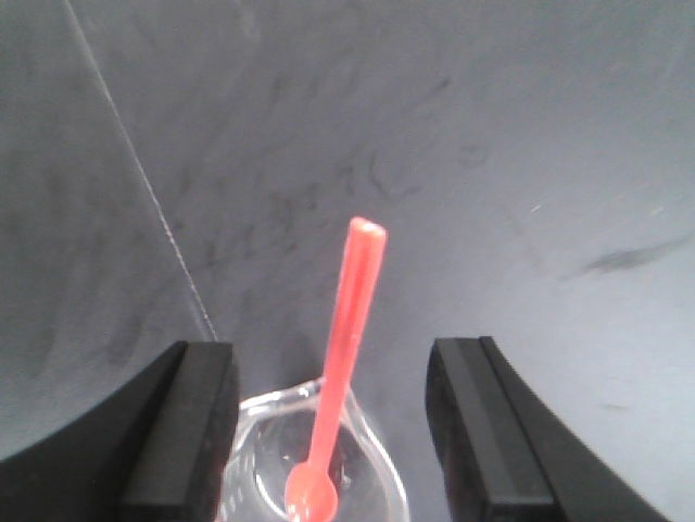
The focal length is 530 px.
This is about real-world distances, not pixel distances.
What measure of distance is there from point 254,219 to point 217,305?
39 millimetres

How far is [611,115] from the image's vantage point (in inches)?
8.76

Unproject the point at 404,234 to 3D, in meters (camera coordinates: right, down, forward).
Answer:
(0.028, -0.001, 0.220)

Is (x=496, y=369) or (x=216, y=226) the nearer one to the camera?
(x=496, y=369)

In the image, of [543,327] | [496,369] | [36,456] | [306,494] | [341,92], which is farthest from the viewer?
[341,92]

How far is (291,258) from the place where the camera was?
0.728 ft

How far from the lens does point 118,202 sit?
233mm

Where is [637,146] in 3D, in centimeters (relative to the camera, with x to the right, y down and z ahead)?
(12.2, -3.7, 21.9)

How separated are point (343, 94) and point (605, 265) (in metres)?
0.128

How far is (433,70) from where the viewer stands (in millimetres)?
233

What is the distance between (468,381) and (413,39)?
7.13 inches

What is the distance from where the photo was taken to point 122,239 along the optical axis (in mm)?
229

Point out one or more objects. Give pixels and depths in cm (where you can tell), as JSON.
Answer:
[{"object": "red spoon", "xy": [345, 325], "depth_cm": 12.1}, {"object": "glass beaker", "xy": [261, 458]}]

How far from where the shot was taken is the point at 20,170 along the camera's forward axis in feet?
0.787

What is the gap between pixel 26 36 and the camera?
0.253 meters

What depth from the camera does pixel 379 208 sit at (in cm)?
22.3

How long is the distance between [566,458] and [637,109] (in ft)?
0.628

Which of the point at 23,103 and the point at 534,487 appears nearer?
the point at 534,487
